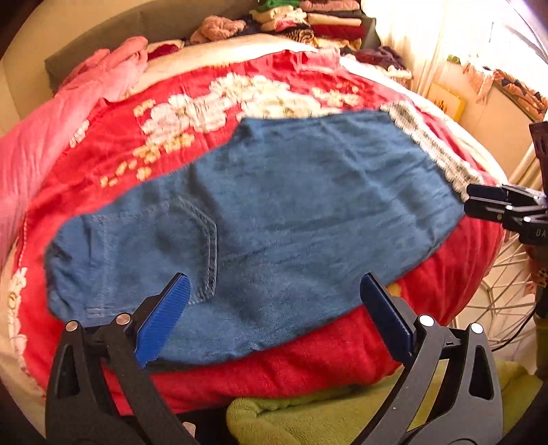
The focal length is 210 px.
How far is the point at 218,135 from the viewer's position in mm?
261

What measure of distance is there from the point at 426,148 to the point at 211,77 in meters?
0.44

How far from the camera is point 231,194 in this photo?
0.617ft

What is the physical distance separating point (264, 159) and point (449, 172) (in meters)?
0.26

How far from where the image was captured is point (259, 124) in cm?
24.5

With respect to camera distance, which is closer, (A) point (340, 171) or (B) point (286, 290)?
(B) point (286, 290)

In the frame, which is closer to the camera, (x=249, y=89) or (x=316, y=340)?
(x=316, y=340)

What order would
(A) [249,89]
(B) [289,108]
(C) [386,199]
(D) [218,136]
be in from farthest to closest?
1. (A) [249,89]
2. (B) [289,108]
3. (D) [218,136]
4. (C) [386,199]

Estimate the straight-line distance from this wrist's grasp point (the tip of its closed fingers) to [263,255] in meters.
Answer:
0.03

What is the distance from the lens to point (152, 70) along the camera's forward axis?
730 millimetres

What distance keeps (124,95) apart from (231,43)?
803 mm

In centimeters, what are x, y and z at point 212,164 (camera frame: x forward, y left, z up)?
(20.8, 6.4, 5.6)

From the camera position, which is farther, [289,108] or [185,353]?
[289,108]

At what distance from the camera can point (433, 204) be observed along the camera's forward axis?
186mm

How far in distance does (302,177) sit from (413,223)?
121 mm

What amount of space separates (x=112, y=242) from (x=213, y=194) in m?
0.10

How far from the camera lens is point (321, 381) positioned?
12.1 cm

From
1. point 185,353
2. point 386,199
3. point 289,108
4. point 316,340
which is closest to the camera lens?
point 185,353

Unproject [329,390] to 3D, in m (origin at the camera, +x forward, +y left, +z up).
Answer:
(0.123, -0.045, -0.138)

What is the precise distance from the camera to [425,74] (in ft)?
3.21

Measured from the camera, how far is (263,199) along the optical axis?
188 mm

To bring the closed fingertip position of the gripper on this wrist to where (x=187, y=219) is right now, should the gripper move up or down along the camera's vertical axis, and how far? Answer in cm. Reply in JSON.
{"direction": "up", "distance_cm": 3.4}

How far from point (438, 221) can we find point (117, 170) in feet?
1.35

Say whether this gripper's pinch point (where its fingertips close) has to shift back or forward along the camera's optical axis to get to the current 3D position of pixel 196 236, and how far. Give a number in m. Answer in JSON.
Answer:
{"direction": "forward", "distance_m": 0.031}

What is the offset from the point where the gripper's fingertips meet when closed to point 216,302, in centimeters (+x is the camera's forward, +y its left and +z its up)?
(0.7, 4.0, -2.4)

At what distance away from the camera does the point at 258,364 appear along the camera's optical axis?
0.12 metres

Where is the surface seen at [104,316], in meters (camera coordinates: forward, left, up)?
(0.100, 0.119, -0.069)
